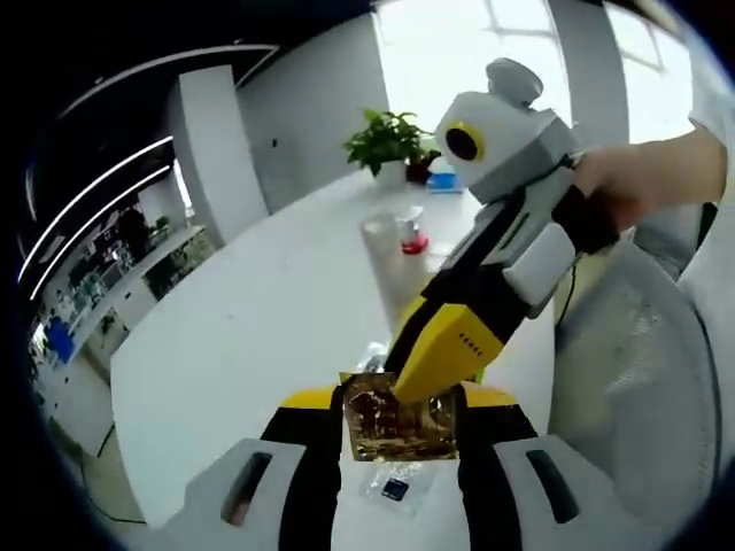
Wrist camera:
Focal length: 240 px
From the viewpoint of this photo, the surface at (239, 218) is 90.6 in away.
Checking the surface at (363, 147) against the surface at (481, 323), the one with less depth is the surface at (481, 323).
For the surface at (556, 392) versus the surface at (210, 167), closer to the camera is the surface at (556, 392).
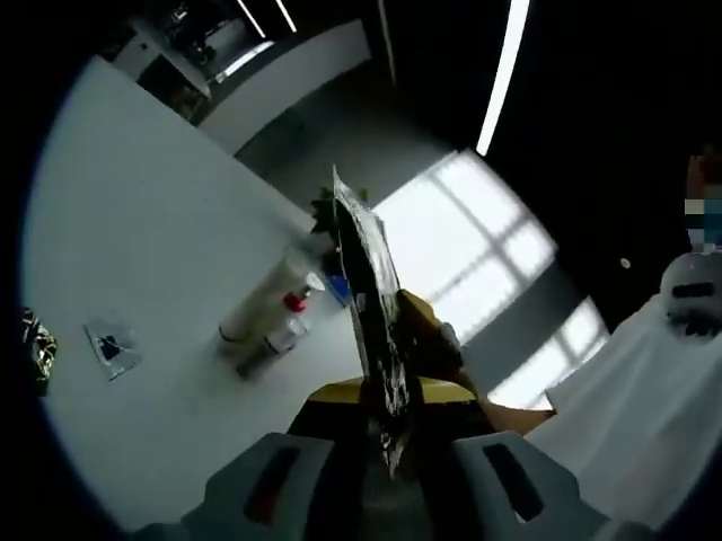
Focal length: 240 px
From the viewpoint of this photo, the surface at (519, 245) is 91.5 in away.
Checking the surface at (481, 310) against the surface at (305, 260), the one with less depth is the surface at (305, 260).
For the surface at (327, 144) versus the surface at (485, 139), closer to the camera is the surface at (485, 139).
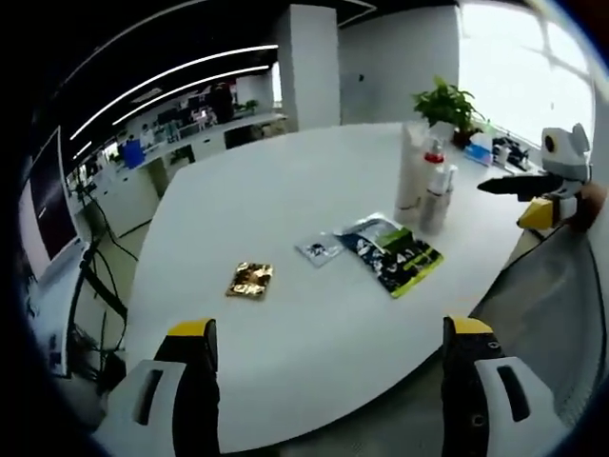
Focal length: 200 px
From the viewpoint of this photo, the surface at (316, 82) is 85.7 in away.
Checking the surface at (488, 260) against the surface at (209, 346), the one with less depth is the surface at (209, 346).
For the surface at (432, 288) versus the surface at (408, 323), closer to the camera is the surface at (408, 323).
